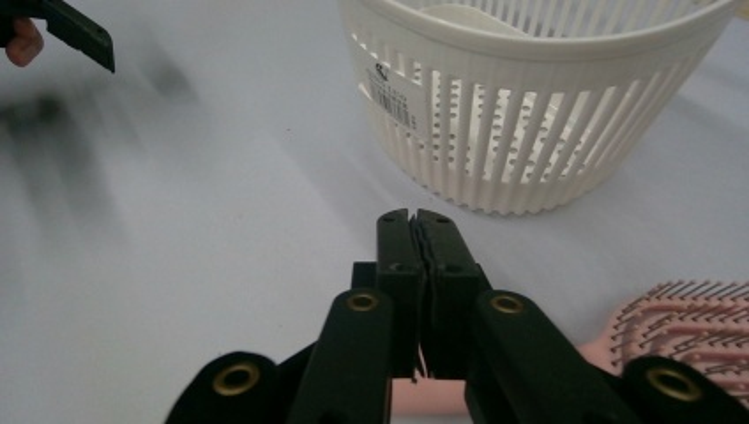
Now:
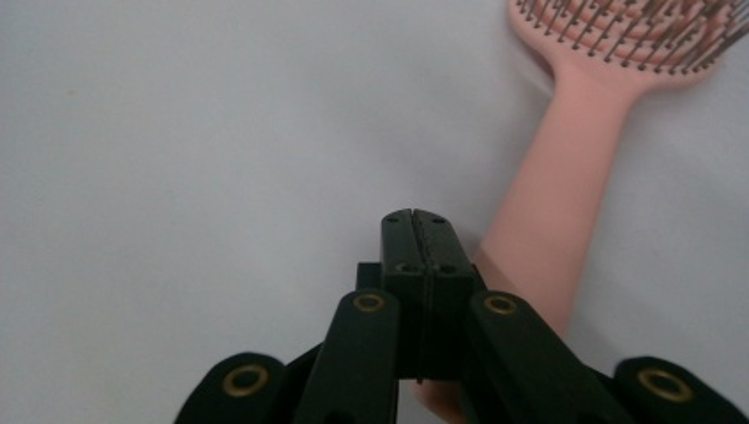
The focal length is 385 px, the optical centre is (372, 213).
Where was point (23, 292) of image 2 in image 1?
out of view
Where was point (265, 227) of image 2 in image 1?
out of view
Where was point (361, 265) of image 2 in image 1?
on the gripper
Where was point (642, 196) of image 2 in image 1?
out of view
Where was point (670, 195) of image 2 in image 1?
out of view
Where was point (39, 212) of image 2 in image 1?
out of view
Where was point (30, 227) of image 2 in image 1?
out of view
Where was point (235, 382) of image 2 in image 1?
on the gripper
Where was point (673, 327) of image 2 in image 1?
out of view
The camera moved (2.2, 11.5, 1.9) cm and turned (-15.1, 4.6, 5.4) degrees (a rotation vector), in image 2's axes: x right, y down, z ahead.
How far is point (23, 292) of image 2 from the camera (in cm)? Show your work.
In image 1: out of view, so can't triangulate
Estimated depth ≈ 12.7 cm
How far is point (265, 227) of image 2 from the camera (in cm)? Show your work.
In image 1: out of view, so can't triangulate
Estimated depth ≈ 12.5 cm
